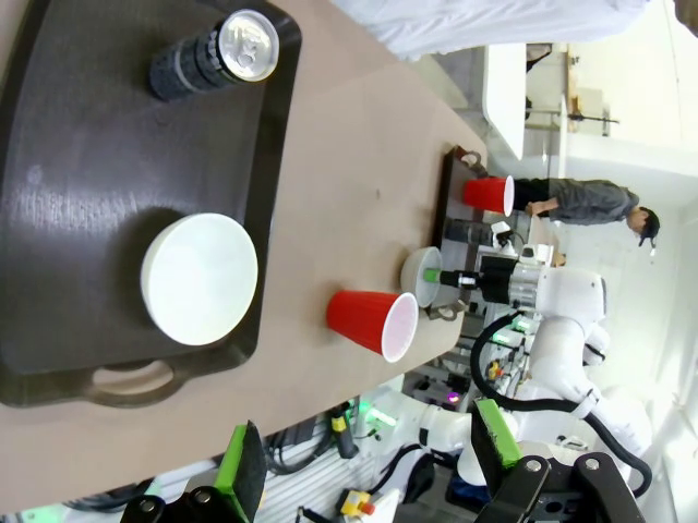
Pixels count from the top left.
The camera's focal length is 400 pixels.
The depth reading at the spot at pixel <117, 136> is 11.4 inches.
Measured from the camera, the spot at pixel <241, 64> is 10.1 inches away.
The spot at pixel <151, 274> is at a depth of 11.4 inches.
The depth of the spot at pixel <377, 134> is 27.7 inches.
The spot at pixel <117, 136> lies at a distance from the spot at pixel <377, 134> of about 20.0 inches.
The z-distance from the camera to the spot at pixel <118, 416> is 13.7 inches.
